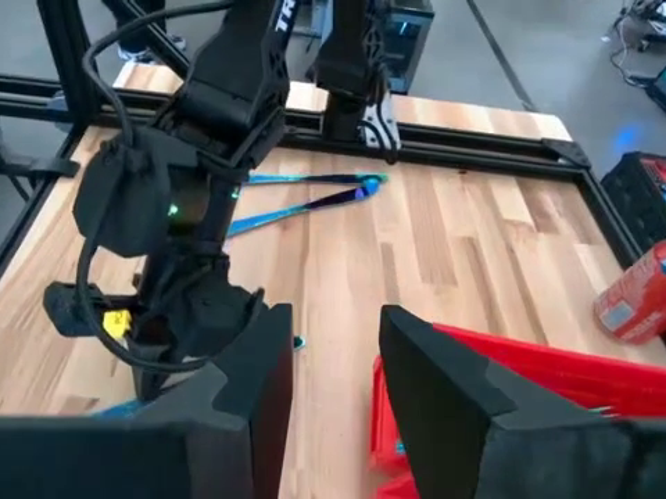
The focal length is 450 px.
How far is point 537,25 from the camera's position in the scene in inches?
151.99

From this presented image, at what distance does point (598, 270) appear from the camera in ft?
1.943

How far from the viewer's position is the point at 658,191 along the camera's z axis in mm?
1844

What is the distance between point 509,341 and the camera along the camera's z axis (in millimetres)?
371

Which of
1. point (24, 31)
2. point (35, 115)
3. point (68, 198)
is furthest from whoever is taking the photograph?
point (24, 31)

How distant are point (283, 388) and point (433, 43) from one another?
3.671 meters

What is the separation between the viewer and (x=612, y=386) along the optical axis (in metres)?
0.391

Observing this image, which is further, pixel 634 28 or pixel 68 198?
pixel 634 28

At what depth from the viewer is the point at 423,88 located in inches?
114.20

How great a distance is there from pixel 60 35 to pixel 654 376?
2.284 ft

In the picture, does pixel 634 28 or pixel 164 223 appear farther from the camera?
pixel 634 28

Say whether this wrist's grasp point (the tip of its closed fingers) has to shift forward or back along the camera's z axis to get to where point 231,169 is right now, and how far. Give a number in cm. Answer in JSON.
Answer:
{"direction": "forward", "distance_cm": 19.6}

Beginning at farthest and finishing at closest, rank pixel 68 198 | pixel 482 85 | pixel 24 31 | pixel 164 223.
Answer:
1. pixel 482 85
2. pixel 24 31
3. pixel 68 198
4. pixel 164 223

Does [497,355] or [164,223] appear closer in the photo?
[164,223]

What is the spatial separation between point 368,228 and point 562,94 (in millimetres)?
3123

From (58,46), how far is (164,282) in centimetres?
39.3

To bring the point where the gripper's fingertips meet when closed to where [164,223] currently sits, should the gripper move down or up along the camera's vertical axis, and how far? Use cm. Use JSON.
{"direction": "up", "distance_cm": 3.4}

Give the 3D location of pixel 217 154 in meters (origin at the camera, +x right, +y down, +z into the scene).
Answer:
(-0.080, -0.065, 0.305)

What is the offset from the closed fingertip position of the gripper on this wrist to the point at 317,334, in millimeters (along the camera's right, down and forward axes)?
(-19, 68, 349)

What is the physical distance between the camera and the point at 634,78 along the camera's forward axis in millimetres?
3392

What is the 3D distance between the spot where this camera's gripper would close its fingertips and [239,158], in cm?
22.2

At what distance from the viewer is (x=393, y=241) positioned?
1.844ft

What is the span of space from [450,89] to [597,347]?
2.713 metres

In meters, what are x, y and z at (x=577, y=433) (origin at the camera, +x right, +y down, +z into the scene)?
(0.024, 0.018, 0.046)

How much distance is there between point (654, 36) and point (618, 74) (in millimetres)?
686

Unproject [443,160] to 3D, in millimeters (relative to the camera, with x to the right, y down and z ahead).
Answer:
(160, -131, 676)

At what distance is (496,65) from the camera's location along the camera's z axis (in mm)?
3252
